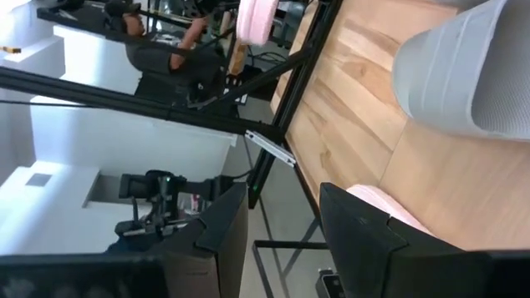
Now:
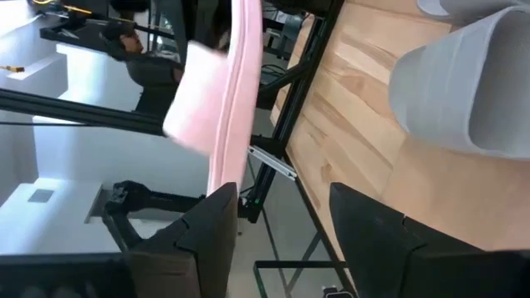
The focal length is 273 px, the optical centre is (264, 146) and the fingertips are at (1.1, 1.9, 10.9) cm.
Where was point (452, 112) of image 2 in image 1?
[455, 95]
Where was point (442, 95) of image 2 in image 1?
[446, 78]
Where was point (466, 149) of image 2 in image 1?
[467, 132]
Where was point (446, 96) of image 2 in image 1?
[450, 79]
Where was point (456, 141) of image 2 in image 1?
[458, 124]
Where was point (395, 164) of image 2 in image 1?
[395, 149]
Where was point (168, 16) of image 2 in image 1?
[169, 0]
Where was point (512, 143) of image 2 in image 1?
[514, 124]
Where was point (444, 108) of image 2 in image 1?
[447, 92]
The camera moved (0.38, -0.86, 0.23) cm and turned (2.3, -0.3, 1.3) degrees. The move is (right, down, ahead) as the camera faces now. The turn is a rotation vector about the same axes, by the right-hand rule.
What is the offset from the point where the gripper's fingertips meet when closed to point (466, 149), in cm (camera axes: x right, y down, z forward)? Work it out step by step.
Match in image 1: (467, 132)
Lens distortion: small, but there's too little parallax to triangulate reliably
Estimated depth ≈ 19.6 cm
Right of the camera ≈ 14.7 cm
Down from the camera ≈ 0.3 cm
Offset = (right, down, depth) - fingertips = (14.7, 0.3, 19.6) - (1.1, 1.9, 10.9) = (13.6, -1.6, 8.7) cm
Is that point where the fingertips would close? no
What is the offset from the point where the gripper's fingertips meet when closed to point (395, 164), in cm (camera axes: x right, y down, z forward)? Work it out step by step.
Match in image 1: (395, 149)
Lens distortion: small
With the camera's turn undone = (395, 149) rotated by (-2.3, 0.3, -1.3) degrees = (397, 157)
Parallax in y = 157 - 164 = -7 px, too small to triangulate
Estimated depth ≈ 31.9 cm
Right of the camera ≈ 15.5 cm
Down from the camera ≈ 2.1 cm
Offset = (right, down, depth) - fingertips = (15.5, 2.1, 31.9) - (1.1, 1.9, 10.9) = (14.4, 0.2, 21.0) cm
Is that point where the fingertips would close? no
